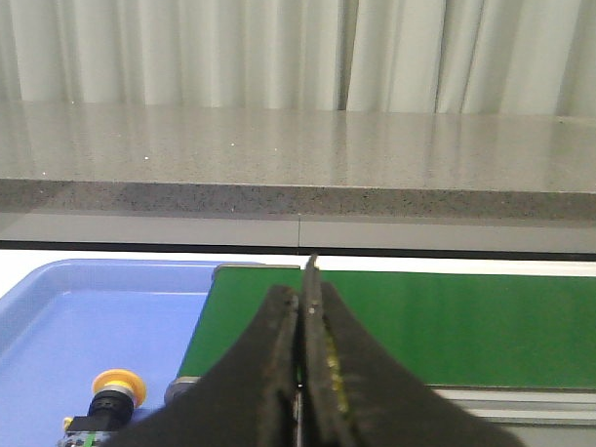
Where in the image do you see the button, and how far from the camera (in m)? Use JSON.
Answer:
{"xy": [108, 399], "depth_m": 0.343}

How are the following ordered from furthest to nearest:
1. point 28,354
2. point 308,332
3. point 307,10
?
point 307,10, point 28,354, point 308,332

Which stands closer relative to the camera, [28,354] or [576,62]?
[28,354]

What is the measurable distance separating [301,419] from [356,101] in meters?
1.064

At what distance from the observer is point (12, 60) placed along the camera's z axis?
1063 millimetres

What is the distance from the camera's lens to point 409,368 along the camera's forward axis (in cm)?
32.1

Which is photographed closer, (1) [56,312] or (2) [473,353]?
(2) [473,353]

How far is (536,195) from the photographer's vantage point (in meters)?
0.585

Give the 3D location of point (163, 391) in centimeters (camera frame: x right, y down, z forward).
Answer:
(-10.8, 13.5, 39.4)

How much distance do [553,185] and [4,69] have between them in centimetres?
112.8

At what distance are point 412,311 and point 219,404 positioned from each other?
33.5 cm

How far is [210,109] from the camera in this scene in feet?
3.593

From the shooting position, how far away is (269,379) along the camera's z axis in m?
0.076

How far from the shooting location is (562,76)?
3.559 ft

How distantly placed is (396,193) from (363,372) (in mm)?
535

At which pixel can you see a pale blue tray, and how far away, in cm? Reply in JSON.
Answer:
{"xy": [45, 314], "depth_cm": 48.5}

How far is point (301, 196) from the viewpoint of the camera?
23.66 inches

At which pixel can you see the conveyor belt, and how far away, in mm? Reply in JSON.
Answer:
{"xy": [455, 328], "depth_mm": 364}

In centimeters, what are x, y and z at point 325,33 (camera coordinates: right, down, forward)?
(5.9, -41.2, 102.7)

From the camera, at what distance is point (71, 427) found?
0.322m
